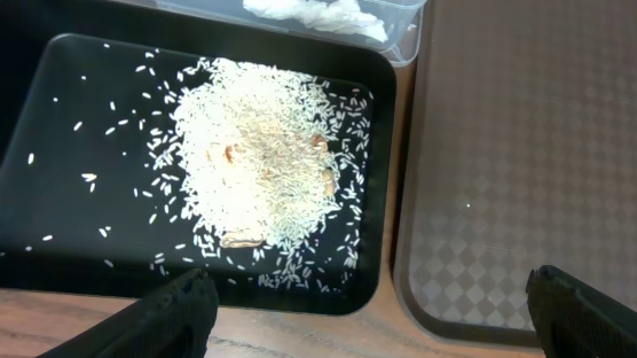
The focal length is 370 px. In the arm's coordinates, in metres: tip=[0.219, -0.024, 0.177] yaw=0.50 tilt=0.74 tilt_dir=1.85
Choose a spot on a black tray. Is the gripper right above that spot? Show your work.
Black tray: at (60, 26)
Where the gripper would land: (316, 267)
Error right in the image ≈ -0.198 m
Error up in the image ≈ 0.167 m
Image right, in the arm's axes = (cos(yaw), sin(yaw)) = (cos(0.50), sin(0.50)) = (0.878, 0.479)
Image up, in the arm's axes = (-sin(yaw), cos(yaw)) = (-0.479, 0.878)
Move = error right × image right + error up × image up = -0.198 × (0.878, 0.479) + 0.167 × (-0.479, 0.878) = (-0.254, 0.052) m
Goal = tip + move = (0.219, -0.024) + (-0.254, 0.052) = (-0.035, 0.028) m
Length of the move = √((-0.254)² + 0.052²) = 0.259 m
Lined up (within 0.02 m)? 0.259 ≥ 0.02, so no
